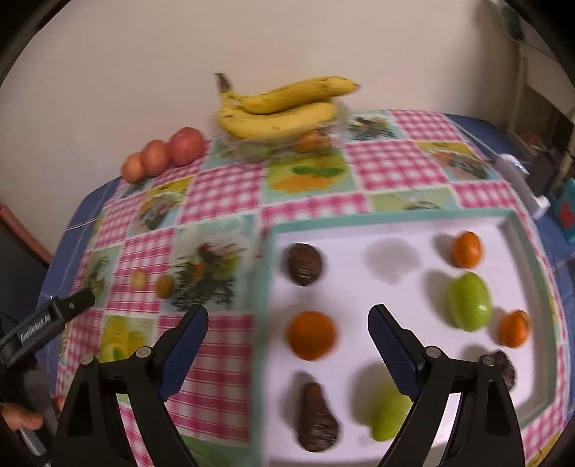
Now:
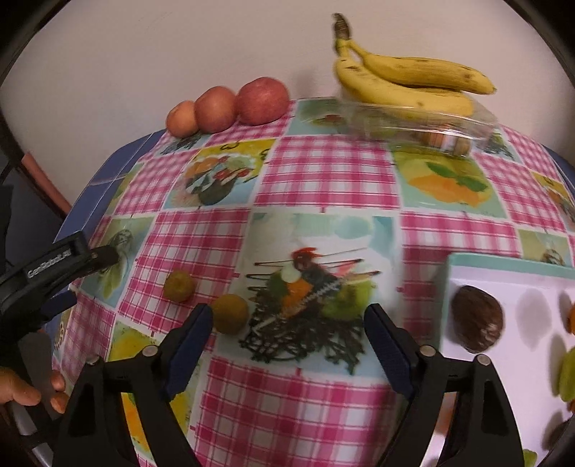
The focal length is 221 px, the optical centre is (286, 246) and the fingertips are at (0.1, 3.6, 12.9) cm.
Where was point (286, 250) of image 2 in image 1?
[195, 247]
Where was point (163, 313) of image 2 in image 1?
[132, 300]
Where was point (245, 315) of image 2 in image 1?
[174, 287]
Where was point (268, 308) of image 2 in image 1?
[186, 281]
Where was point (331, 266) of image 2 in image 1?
[218, 250]
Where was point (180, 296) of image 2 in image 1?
[141, 287]
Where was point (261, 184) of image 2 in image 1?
[182, 210]
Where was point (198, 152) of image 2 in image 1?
[146, 194]
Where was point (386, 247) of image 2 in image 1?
[249, 232]
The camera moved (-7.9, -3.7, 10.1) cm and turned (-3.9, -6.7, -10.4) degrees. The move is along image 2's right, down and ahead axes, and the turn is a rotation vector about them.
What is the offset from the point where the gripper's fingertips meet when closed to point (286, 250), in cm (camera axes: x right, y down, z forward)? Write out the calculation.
Match in image 1: (195, 247)
Lens distortion: too large to triangulate
Depth by eye ≈ 16.3 cm
Right of the camera = (x - centre x) × depth / focal length = (286 - 286) × 16.3 / 221 = 0.0 cm
Down from the camera = (y - centre y) × depth / focal length = (250 - 246) × 16.3 / 221 = 0.3 cm
From the fingertips = (right, down, depth) - fingertips = (0.0, 0.3, 16.3) - (0.1, 3.6, 12.9) = (-0.1, -3.3, 3.4) cm
Would closing now pinch that exact spot? no
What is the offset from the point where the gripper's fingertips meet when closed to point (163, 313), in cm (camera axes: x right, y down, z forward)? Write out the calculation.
Match in image 1: (132, 300)
Lens distortion: large, but it has little effect on this depth
Corrected for the turn = (132, 300) rotated by (3.9, 6.7, 10.4) degrees = (164, 257)
Shift in y = 257 - 313 = -56 px
Pixels from centre = 257 - 246 = 11 px
Depth = (focal length × move down - pixels from centre × move ahead) / shift = (221 × (-3.7) - 11 × 10.1) / (-56) = (-817.7 - 111.1) / (-56) = -928.8 / (-56) = 16.6 cm
Right of the camera ≈ -10.8 cm
Down from the camera ≈ 5.9 cm
From the fingertips = (right, down, depth) - fingertips = (-10.8, 5.9, 16.6) - (0.1, 3.6, 12.9) = (-10.9, 2.3, 3.7) cm
Would closing now pinch that exact spot? no
